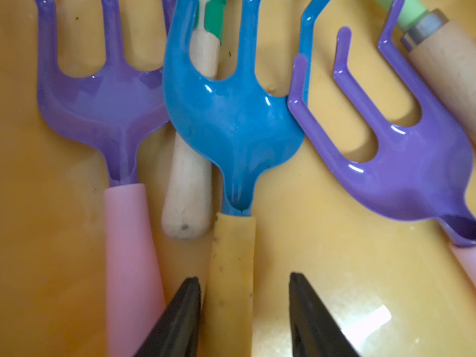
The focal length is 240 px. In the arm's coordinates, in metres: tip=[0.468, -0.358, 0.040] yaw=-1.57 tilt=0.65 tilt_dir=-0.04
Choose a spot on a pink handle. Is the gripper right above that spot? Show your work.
Pink handle: pixel (131, 259)
Spot straight below the gripper: (245, 283)
Gap right in the picture ≈ -0.046 m
Gap up in the picture ≈ 0.009 m
Picture right, in the arm's axes = (cos(yaw), sin(yaw)) = (cos(-1.57), sin(-1.57)) = (0.001, -1.000)
Picture up, in the arm's axes = (-sin(yaw), cos(yaw)) = (1.000, 0.001)
Move = gap right × picture right + gap up × picture up = -0.046 × (0.001, -1.000) + 0.009 × (1.000, 0.001) = (0.009, 0.046) m
Target = tip + move = (0.468, -0.358) + (0.009, 0.046) = (0.477, -0.312) m
Distance to move = √(0.009² + 0.046²) = 0.047 m
Lined up (within 0.02 m)? 0.047 ≥ 0.02, so no
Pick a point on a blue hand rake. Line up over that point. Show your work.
Blue hand rake: pixel (233, 118)
Spot straight below the gripper: (245, 283)
Gap right in the picture ≈ -0.005 m
Gap up in the picture ≈ 0.065 m
Picture right, in the arm's axes = (cos(yaw), sin(yaw)) = (cos(-1.57), sin(-1.57)) = (0.001, -1.000)
Picture up, in the arm's axes = (-sin(yaw), cos(yaw)) = (1.000, 0.001)
Move = gap right × picture right + gap up × picture up = -0.005 × (0.001, -1.000) + 0.065 × (1.000, 0.001) = (0.065, 0.005) m
Target = tip + move = (0.468, -0.358) + (0.065, 0.005) = (0.533, -0.353) m
Distance to move = √(0.065² + 0.005²) = 0.065 m
Lined up already (within 0.02 m)? 0.065 ≥ 0.02, so no
